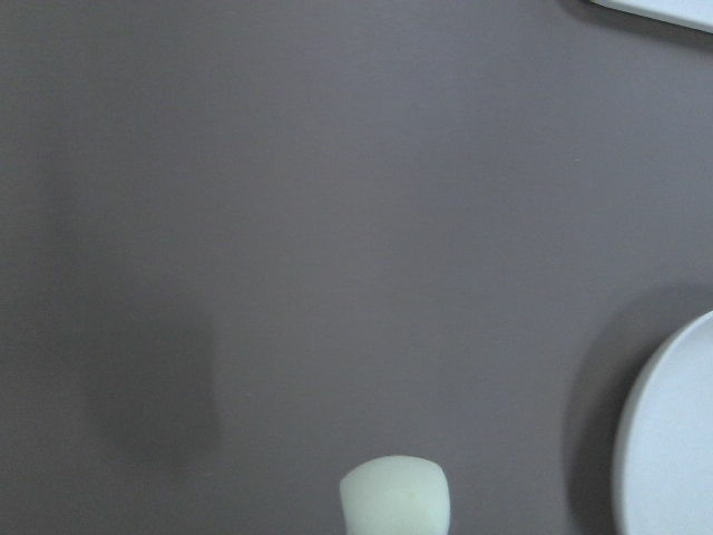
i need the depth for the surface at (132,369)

222 millimeters

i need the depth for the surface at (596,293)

303 millimeters

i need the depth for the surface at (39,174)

217 millimeters

